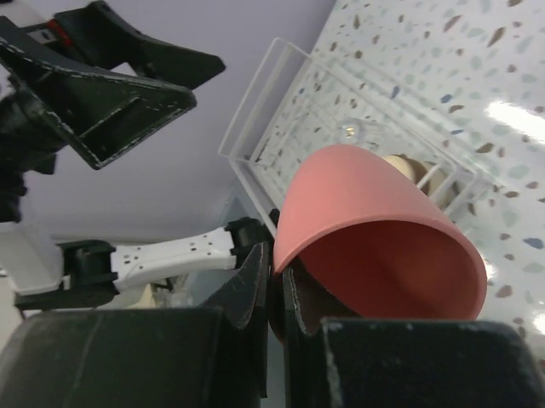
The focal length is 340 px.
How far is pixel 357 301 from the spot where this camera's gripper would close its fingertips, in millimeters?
47

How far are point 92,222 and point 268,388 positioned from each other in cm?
81.9

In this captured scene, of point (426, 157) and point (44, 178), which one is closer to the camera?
point (426, 157)

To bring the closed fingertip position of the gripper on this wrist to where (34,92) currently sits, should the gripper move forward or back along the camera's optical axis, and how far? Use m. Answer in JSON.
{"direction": "forward", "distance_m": 0.051}

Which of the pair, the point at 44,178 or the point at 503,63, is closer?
the point at 503,63

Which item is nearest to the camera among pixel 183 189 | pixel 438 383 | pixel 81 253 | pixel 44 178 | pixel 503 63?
pixel 438 383

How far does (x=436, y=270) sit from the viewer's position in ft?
0.462

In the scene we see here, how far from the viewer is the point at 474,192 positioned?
1.408 feet

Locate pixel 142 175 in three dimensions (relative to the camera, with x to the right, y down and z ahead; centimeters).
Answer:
(-30.9, -7.6, 75.4)

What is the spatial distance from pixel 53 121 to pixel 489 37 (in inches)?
19.88

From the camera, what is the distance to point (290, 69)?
757 mm

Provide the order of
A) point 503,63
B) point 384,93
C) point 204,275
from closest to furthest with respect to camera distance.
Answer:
point 503,63
point 384,93
point 204,275

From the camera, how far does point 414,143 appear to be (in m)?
0.503

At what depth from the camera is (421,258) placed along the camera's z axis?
0.495 ft

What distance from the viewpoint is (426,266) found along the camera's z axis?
147mm

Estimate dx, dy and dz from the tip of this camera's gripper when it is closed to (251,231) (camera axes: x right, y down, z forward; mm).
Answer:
(-47, 22, 441)

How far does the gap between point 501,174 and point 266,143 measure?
20.08 inches

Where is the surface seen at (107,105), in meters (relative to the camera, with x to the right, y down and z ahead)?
(-0.112, -0.067, 0.216)

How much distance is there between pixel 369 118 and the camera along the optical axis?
0.573 meters

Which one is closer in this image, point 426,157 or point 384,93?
point 426,157

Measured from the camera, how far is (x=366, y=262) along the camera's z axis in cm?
17.4

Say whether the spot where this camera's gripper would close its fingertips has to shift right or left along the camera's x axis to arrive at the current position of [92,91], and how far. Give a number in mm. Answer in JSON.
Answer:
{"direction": "left", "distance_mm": 117}

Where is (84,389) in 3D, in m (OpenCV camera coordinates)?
(-0.017, 0.016, 0.030)

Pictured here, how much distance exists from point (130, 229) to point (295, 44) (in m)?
0.587

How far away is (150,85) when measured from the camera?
0.211 m

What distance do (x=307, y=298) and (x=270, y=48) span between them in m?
0.695

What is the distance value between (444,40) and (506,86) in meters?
0.121
